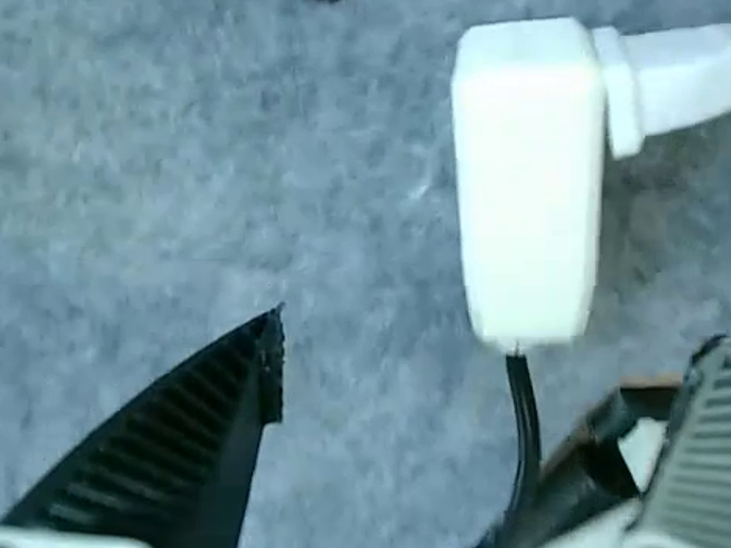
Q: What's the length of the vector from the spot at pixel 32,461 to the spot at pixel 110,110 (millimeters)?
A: Best guess: 94 mm.
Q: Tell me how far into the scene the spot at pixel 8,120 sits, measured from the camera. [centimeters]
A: About 13 cm from the camera.
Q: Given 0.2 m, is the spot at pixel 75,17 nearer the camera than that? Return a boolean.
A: true
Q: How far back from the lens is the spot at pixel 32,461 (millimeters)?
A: Looks like 170 mm.
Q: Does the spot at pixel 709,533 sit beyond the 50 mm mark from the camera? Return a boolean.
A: true
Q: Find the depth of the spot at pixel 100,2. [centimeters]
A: About 12 cm.
